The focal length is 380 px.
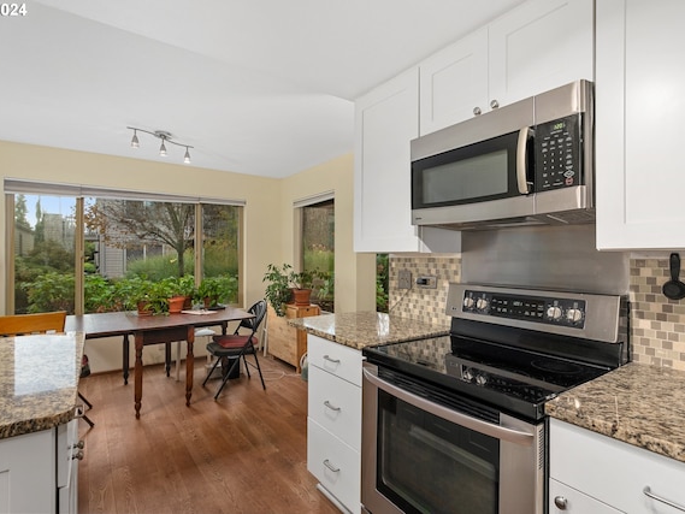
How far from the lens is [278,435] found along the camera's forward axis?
106 inches

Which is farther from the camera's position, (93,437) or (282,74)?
(93,437)

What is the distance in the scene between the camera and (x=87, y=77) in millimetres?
2318

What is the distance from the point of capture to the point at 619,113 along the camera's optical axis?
1073mm

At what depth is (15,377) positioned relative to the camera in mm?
1204

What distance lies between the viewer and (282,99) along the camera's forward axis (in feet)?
8.58

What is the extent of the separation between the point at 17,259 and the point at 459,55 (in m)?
4.33

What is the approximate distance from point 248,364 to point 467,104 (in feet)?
12.3

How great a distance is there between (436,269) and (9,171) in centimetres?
397

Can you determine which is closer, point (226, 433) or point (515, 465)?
point (515, 465)

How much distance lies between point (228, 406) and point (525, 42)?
3.18 metres

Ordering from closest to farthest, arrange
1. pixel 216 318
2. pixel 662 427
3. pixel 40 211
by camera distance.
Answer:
1. pixel 662 427
2. pixel 216 318
3. pixel 40 211

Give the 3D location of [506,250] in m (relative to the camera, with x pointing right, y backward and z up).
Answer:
(0.75, -1.70, 0.03)

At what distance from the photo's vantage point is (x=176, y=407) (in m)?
3.19

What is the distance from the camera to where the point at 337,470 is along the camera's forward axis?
5.87 ft

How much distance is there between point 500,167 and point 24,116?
345 cm

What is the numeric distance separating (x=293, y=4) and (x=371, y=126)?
76 centimetres

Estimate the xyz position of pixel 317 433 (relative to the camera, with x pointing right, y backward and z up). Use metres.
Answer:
(-0.13, -1.96, -0.91)

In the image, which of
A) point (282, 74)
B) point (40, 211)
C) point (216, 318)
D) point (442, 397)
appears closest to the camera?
point (442, 397)

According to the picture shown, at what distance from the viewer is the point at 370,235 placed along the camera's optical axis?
2.05m

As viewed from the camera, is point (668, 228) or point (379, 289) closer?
point (668, 228)

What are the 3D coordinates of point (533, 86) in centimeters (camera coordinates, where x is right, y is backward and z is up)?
(66, -128, 59)

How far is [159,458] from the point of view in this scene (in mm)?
2408
